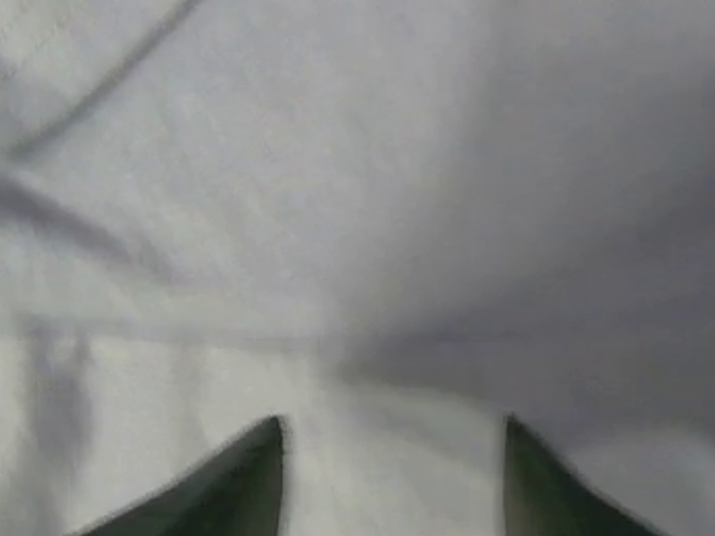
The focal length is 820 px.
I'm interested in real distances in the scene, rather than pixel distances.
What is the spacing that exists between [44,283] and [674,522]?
13.7cm

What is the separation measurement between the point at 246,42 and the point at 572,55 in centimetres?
5.7

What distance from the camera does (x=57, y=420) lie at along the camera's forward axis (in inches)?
7.35

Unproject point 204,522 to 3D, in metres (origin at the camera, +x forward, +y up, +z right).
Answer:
(0.096, -0.030, -0.018)

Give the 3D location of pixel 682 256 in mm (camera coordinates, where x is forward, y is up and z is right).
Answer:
(139, 2, 57)

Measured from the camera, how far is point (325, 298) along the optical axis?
0.162 meters

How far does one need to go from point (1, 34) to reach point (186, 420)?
0.276 feet

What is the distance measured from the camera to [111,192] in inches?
6.58

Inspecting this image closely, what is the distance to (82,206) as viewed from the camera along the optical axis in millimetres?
170

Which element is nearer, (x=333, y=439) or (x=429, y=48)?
(x=429, y=48)

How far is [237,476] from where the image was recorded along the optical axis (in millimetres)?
113

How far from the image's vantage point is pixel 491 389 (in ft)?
0.520

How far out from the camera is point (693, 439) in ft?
0.480

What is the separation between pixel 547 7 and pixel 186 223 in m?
0.079

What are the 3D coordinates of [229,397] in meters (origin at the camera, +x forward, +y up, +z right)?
(0.175, -0.028, -0.027)

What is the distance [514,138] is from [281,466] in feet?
0.234

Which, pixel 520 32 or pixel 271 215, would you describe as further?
pixel 271 215

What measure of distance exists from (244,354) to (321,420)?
0.83 inches

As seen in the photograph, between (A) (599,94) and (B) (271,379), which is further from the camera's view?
(B) (271,379)

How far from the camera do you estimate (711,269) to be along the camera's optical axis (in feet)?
0.453

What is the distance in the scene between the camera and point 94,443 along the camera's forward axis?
0.612 feet
